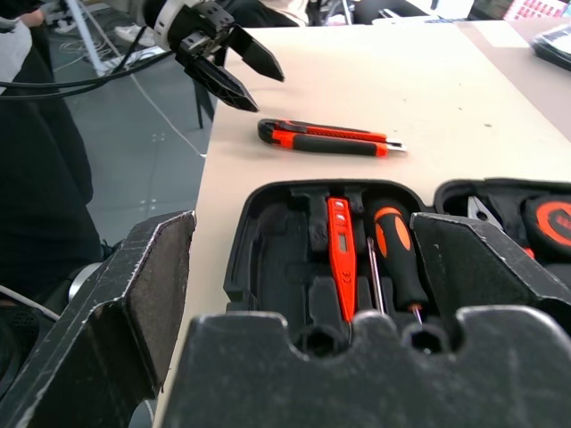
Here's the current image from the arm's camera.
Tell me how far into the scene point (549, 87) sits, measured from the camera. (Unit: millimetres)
456 millimetres

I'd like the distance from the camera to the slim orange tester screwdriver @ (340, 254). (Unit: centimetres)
25.0 centimetres

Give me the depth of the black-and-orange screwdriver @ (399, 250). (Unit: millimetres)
248 millimetres

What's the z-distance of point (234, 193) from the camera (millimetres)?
331 millimetres

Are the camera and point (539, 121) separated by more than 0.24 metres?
Yes

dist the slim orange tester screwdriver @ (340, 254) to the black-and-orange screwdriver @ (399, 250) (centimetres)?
4.1 centimetres

